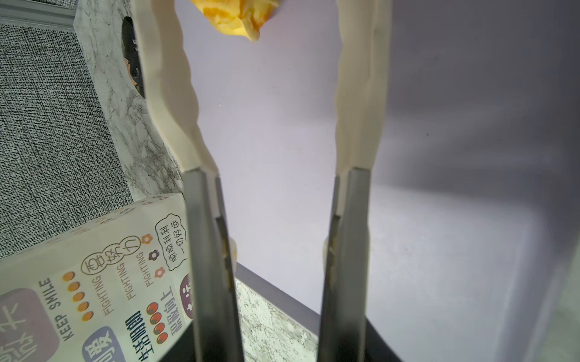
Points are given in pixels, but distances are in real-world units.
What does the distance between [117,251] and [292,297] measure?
0.710 ft

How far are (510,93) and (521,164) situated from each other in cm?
2.6

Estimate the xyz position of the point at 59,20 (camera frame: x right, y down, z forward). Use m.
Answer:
(-0.547, -0.354, 0.497)

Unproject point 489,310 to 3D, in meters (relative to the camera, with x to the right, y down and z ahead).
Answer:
(0.102, 0.063, 0.099)

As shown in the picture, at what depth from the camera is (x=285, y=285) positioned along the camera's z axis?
20.7 centimetres

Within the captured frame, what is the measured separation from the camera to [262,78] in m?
0.149

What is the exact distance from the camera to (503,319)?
97 millimetres

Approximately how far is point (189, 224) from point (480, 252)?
12.9 centimetres

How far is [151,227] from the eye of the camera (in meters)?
0.276

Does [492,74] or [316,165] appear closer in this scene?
[492,74]

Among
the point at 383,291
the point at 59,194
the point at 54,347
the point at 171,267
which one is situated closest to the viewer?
the point at 383,291

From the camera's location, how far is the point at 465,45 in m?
0.079

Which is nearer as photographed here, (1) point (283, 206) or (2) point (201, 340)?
(2) point (201, 340)

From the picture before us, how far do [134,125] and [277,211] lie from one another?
14.63 inches

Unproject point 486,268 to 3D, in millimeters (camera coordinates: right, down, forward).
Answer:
(97, 42, 95)

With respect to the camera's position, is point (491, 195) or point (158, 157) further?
point (158, 157)

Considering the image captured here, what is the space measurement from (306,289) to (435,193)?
137 millimetres

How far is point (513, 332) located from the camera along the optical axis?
0.315 ft

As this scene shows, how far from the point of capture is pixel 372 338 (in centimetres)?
6.3

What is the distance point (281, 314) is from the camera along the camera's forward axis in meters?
0.235

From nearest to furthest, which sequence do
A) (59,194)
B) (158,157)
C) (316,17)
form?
(316,17), (158,157), (59,194)

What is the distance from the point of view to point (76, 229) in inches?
9.66
